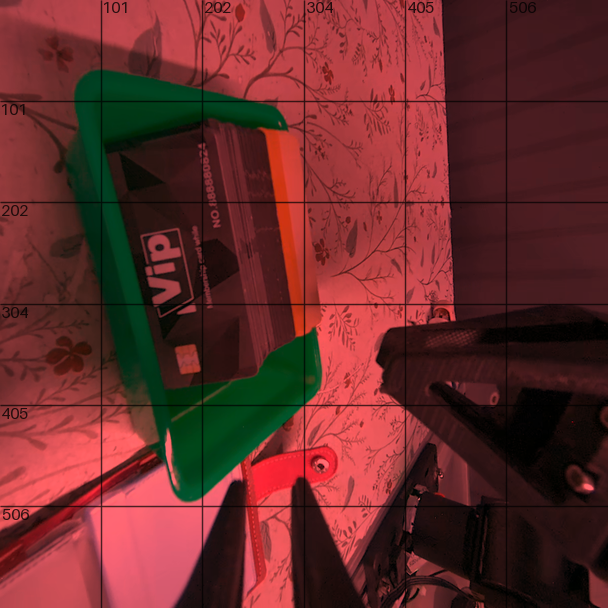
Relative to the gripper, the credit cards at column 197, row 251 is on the left.
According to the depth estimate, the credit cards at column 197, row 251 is 0.13 m from the camera.
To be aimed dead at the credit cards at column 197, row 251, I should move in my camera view up.
